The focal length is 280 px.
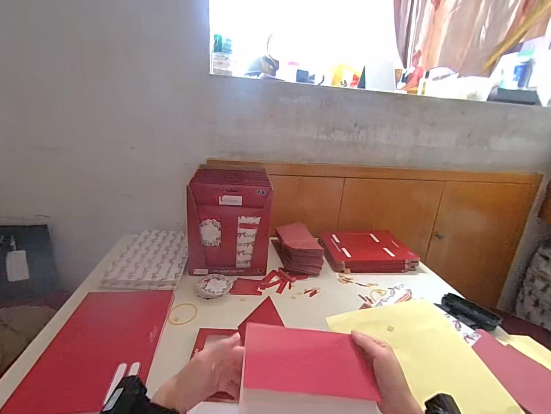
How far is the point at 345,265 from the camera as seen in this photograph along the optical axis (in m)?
0.785

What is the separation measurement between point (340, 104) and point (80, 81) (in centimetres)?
78.4

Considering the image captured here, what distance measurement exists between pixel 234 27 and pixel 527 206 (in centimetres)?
144.9

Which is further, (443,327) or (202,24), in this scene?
(202,24)

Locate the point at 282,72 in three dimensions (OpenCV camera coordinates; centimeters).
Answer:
(2.6, -49.5, 102.0)

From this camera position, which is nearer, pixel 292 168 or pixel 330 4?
pixel 292 168

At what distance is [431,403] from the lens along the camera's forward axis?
35.7cm

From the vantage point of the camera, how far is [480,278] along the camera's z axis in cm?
134.9

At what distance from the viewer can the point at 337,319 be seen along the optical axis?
543 millimetres

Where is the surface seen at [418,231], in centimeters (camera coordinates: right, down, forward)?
(56.2, 9.8, 109.2)

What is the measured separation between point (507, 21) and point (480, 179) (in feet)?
3.091

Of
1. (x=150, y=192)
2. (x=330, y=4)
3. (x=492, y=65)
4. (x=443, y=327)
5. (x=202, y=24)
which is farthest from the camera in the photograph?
(x=492, y=65)

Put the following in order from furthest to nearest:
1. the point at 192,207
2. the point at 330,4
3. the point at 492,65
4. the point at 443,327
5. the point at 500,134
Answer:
the point at 492,65 > the point at 330,4 > the point at 500,134 > the point at 192,207 > the point at 443,327

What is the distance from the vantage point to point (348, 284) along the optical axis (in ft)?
2.406

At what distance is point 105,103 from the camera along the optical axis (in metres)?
0.837

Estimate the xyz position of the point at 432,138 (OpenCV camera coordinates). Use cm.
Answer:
(57.1, -24.8, 101.0)

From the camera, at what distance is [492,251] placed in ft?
4.297

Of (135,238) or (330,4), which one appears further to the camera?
(330,4)

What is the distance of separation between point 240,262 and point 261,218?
138mm

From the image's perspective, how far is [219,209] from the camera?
675 mm

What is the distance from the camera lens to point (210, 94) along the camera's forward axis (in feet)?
2.773

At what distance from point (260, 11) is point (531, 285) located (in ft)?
5.434

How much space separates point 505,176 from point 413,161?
438mm
